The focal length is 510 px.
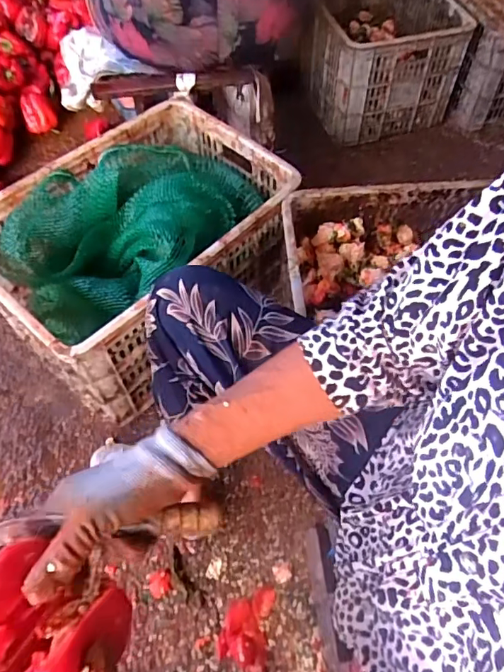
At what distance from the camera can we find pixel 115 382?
0.87 meters

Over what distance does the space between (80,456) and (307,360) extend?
2.197 feet

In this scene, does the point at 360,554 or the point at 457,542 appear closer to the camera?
the point at 457,542

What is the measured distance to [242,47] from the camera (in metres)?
0.95

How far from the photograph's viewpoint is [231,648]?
780 millimetres

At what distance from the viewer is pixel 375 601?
42.8cm

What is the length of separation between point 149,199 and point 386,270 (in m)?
0.43

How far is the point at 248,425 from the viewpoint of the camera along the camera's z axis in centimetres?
41.7

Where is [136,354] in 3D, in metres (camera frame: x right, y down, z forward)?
(-0.184, 0.028, 0.859)

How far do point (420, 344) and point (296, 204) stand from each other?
57.8cm

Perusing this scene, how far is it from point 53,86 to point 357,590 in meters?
1.47

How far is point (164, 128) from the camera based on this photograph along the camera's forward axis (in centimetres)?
104.1

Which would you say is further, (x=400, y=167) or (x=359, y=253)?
(x=400, y=167)

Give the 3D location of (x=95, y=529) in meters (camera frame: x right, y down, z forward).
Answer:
(-0.106, 0.132, 0.372)

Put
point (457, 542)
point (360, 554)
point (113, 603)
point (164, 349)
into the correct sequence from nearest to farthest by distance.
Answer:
point (457, 542) → point (113, 603) → point (360, 554) → point (164, 349)

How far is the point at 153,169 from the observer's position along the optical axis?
1011mm

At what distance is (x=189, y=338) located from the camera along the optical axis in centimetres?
56.5

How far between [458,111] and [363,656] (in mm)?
1354

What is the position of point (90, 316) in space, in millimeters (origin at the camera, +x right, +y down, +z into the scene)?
(-257, -34, 851)

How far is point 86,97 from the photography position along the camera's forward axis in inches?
40.86

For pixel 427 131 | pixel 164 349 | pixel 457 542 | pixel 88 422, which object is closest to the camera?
pixel 457 542

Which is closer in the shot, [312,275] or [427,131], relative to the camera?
[312,275]

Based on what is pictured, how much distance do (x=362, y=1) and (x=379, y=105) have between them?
1.457ft
